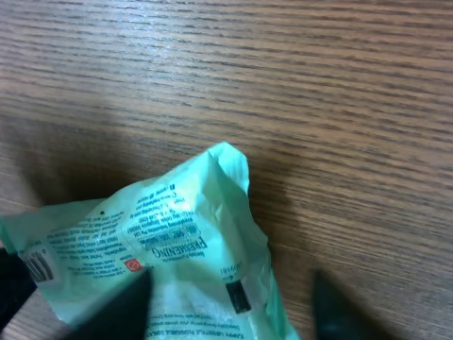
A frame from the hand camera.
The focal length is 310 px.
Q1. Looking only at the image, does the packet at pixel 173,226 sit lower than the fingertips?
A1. no

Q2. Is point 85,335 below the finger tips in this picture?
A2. yes

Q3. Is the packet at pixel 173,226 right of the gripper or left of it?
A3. left

